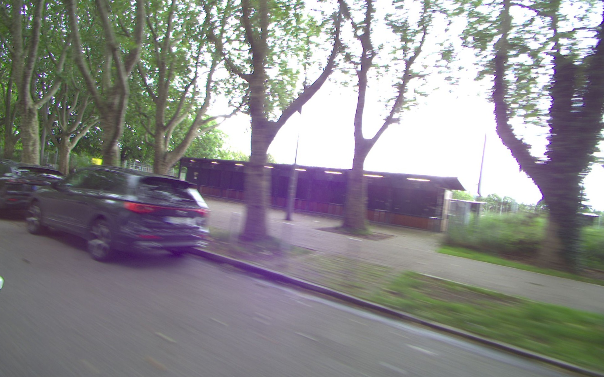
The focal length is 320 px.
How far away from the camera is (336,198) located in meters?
24.0

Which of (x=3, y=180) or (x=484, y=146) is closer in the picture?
(x=3, y=180)

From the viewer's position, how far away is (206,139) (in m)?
41.1

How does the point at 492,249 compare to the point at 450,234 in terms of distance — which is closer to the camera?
the point at 492,249

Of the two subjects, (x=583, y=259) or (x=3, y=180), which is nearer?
(x=3, y=180)

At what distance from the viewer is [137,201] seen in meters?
5.35

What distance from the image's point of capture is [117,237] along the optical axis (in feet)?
17.2

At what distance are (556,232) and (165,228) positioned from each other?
1184cm

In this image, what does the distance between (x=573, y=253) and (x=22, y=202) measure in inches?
633

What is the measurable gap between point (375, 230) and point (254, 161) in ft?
33.0

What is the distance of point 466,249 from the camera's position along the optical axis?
12542 mm

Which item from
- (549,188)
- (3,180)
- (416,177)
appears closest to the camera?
(3,180)

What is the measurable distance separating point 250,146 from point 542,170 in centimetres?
979

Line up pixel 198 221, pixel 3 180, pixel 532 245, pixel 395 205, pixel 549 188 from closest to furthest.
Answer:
pixel 198 221 < pixel 3 180 < pixel 549 188 < pixel 532 245 < pixel 395 205

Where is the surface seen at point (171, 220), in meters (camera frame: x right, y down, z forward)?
(-2.34, 0.55, 5.71)

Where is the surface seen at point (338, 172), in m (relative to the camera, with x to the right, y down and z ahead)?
(2.55, -1.12, 22.47)

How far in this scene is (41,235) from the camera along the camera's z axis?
700cm

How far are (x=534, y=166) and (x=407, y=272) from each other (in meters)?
6.86

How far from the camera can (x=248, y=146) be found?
8.22 metres

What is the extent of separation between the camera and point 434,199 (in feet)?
66.7

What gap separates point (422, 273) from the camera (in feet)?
24.6

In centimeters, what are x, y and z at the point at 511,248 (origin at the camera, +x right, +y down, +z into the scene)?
(820, 225, 1236)

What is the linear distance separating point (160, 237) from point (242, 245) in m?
2.66
